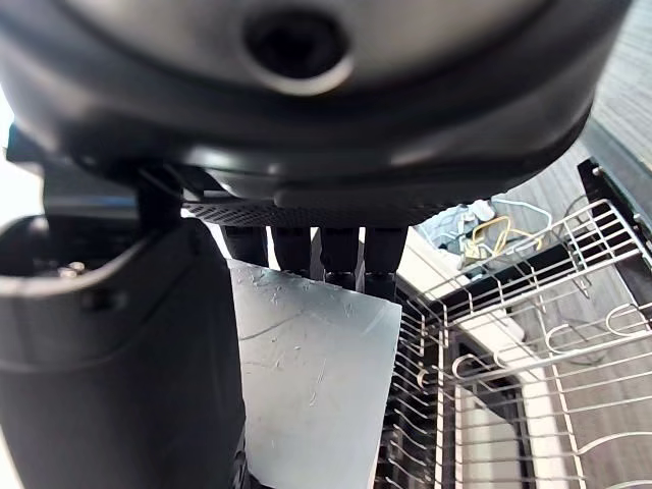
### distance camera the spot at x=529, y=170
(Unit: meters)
0.065 meters

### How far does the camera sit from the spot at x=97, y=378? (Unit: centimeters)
4.6 centimeters

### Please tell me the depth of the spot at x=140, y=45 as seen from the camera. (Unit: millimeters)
44 millimeters

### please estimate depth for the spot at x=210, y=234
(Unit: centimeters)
6.2 centimeters

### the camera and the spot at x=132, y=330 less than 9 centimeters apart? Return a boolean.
true

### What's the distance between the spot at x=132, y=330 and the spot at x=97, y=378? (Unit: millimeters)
9 millimeters

